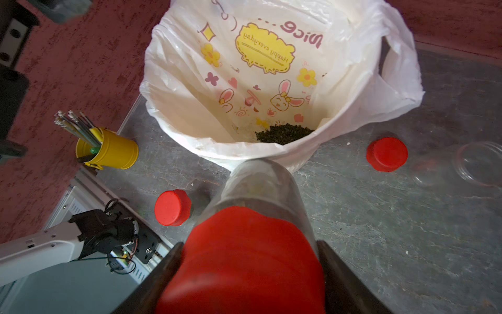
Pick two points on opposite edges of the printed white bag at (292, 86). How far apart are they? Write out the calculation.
True size ≈ 31.8 cm
Endpoints: (140, 86), (421, 86)
Size in pixels = 421 − 140 = 281 px
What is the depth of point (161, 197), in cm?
36.5
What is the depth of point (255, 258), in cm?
6.0
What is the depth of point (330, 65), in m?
0.268
